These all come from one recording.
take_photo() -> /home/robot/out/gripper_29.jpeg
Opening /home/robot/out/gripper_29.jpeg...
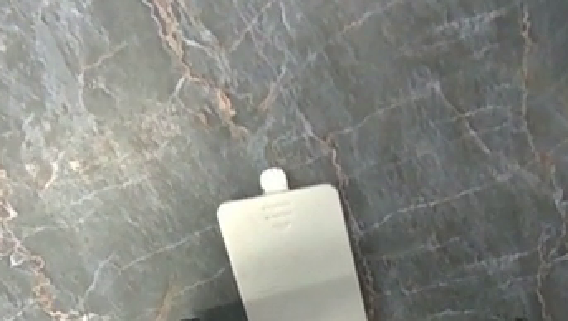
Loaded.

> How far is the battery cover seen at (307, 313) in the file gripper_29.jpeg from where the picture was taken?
14.4 cm
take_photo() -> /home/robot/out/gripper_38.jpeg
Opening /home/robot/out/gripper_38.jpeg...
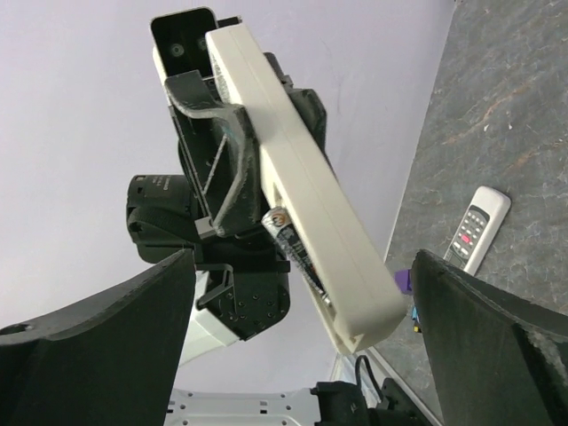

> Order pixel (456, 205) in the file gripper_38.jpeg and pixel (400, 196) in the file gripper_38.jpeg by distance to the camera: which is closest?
pixel (456, 205) in the file gripper_38.jpeg
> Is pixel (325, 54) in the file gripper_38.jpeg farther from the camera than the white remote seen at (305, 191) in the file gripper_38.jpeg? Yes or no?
yes
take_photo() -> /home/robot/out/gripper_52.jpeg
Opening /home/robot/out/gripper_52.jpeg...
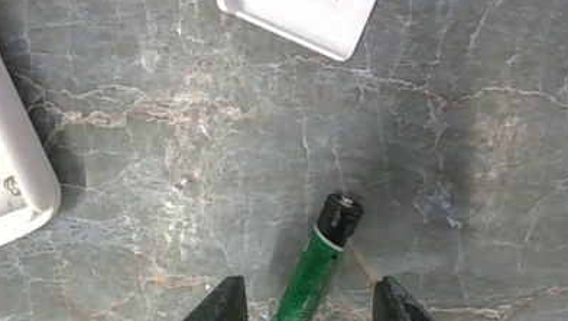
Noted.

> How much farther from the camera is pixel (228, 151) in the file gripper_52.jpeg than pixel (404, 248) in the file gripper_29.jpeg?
2.2 cm
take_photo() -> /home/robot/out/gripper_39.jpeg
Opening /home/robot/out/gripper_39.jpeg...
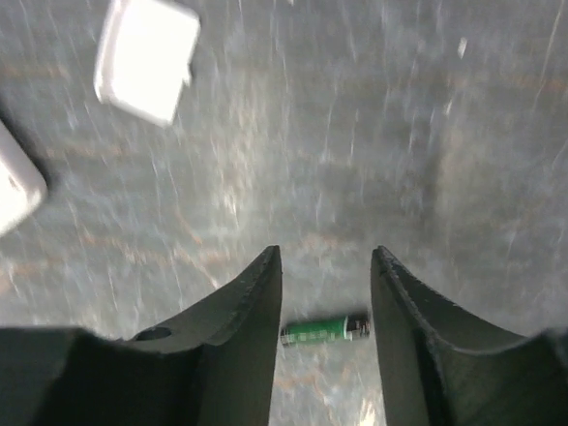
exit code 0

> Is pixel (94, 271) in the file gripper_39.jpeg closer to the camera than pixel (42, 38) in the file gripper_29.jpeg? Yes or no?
no
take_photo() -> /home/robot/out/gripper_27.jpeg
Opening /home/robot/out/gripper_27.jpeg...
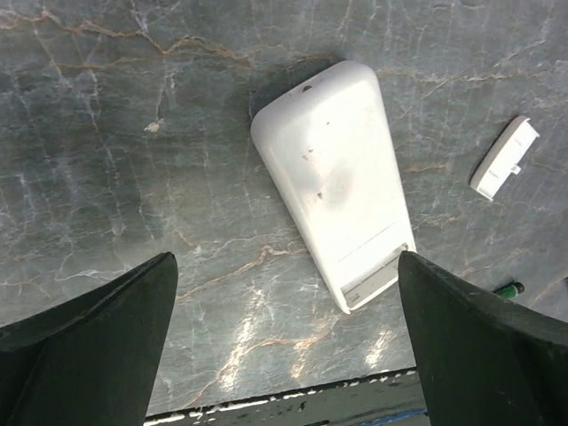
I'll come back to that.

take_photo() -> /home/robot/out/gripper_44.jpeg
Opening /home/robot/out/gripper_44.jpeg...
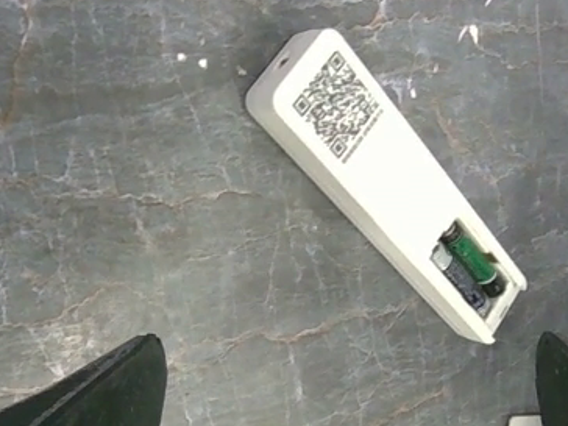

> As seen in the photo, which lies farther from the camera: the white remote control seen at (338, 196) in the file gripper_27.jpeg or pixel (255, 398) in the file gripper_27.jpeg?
pixel (255, 398) in the file gripper_27.jpeg
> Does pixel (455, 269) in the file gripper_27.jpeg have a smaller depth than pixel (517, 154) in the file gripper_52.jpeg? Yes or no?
no
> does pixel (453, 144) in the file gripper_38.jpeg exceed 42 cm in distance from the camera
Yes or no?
yes
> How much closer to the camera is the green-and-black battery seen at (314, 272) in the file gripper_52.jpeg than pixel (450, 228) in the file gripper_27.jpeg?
9.0 cm
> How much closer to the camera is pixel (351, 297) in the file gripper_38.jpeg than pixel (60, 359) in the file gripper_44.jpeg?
9.8 cm
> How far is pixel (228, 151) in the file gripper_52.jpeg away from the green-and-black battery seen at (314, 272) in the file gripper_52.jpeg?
3.8 cm
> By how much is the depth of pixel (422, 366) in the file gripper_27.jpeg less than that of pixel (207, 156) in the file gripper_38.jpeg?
9.2 cm
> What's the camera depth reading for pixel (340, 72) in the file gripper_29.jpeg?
13.1 cm
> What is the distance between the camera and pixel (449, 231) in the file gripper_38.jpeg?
53.4 cm
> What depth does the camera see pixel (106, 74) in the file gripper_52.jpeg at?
16.6 cm
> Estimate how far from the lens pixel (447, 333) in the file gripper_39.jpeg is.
7.2 cm
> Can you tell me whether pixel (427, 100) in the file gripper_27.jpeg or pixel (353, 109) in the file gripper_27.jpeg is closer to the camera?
pixel (353, 109) in the file gripper_27.jpeg
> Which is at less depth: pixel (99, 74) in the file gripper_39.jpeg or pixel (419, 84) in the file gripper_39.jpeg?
pixel (419, 84) in the file gripper_39.jpeg
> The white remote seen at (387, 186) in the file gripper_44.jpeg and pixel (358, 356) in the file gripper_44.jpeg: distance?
7.3 cm
